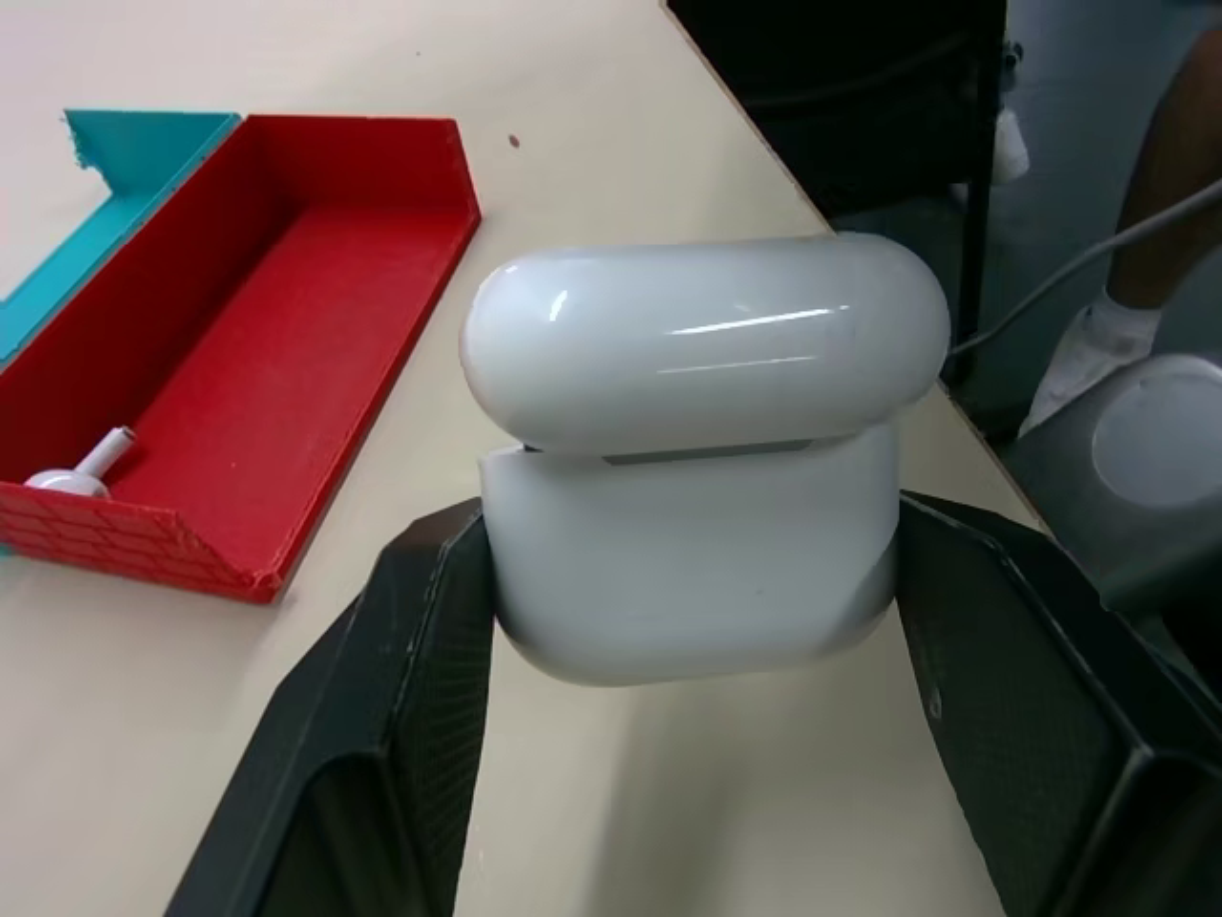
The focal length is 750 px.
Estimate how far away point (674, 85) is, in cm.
29.4
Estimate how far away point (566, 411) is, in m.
0.07
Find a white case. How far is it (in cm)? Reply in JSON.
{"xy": [699, 459], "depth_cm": 8.5}
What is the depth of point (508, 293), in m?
0.08
